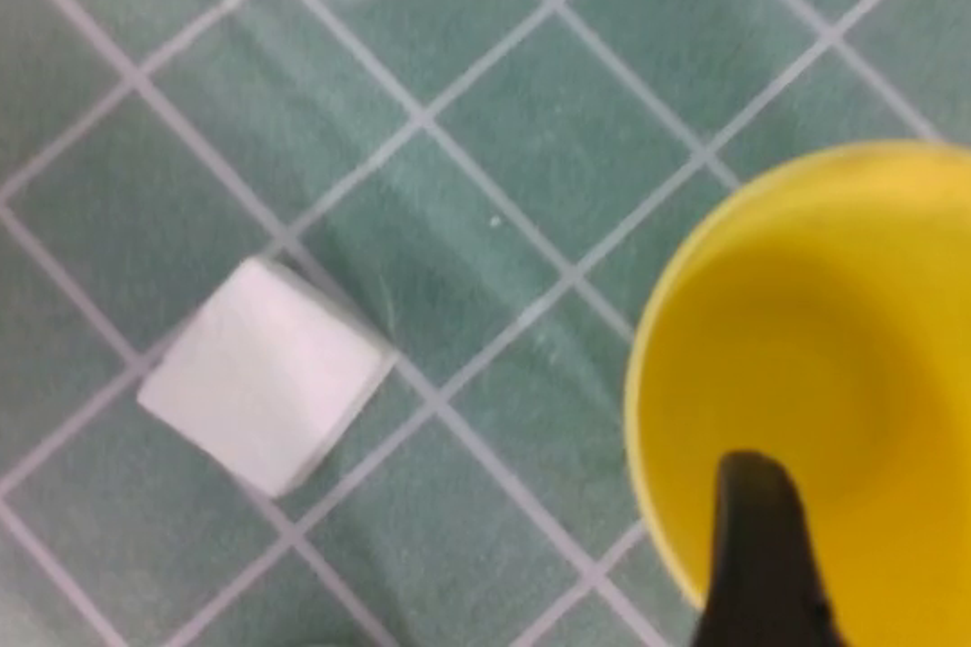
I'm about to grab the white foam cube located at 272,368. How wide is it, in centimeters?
Just about 3.9 centimeters.
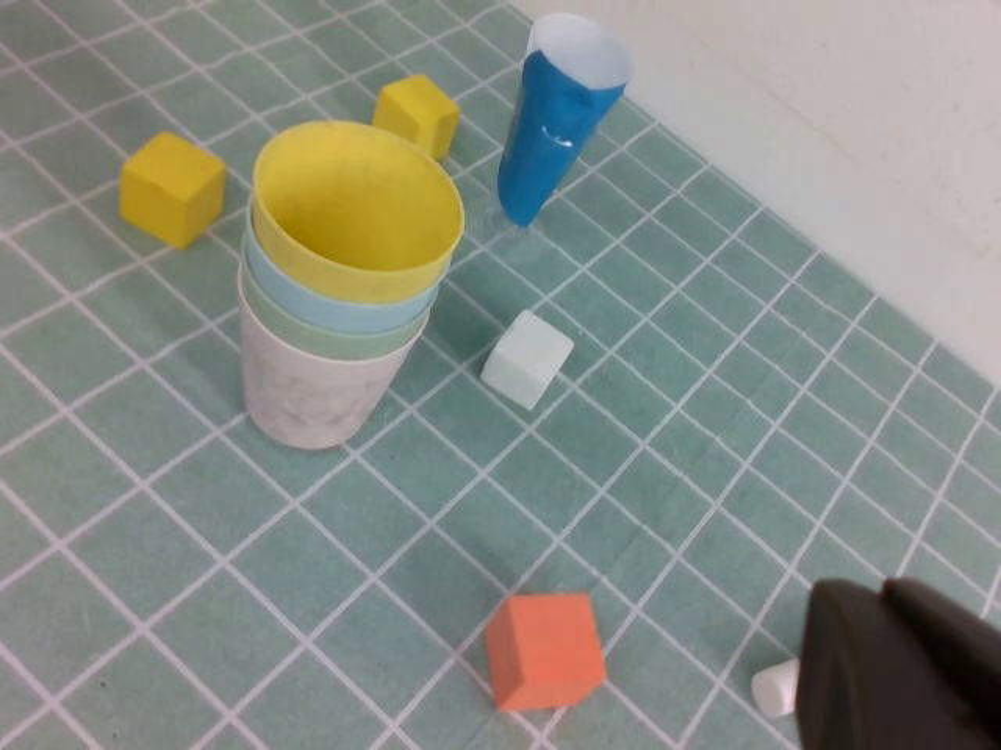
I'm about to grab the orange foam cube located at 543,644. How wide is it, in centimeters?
Just about 5.1 centimeters.
